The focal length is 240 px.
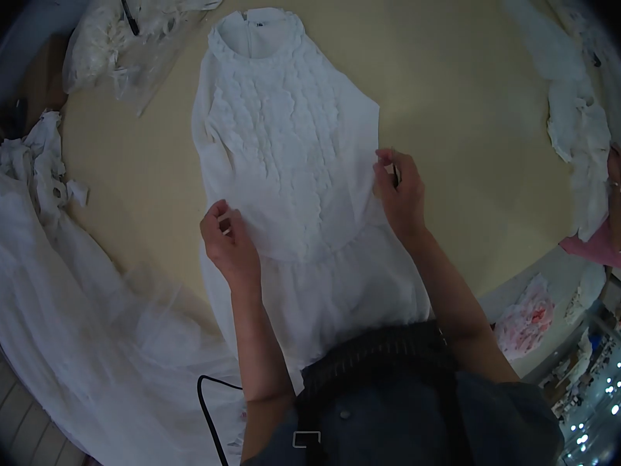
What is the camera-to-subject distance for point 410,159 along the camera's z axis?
329 millimetres

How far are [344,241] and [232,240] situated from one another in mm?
196

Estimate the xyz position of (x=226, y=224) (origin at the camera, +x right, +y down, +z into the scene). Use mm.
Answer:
(-138, -15, 376)

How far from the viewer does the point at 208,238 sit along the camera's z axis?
0.33 m

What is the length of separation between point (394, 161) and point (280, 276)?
0.28m

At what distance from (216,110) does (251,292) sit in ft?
0.99

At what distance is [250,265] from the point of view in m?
0.33

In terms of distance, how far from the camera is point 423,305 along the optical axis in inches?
18.33

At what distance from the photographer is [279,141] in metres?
0.38

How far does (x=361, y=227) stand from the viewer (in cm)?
41.7

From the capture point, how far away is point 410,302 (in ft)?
1.47

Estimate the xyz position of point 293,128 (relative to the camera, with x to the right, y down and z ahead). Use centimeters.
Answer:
(-2.8, -17.6, 37.5)

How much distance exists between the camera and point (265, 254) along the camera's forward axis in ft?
1.37

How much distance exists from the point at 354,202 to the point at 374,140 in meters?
0.11

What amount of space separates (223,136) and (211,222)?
0.14 meters

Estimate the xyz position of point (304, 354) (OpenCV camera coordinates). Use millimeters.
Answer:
(-12, 258, 464)

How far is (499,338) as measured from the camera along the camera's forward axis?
1.35 meters
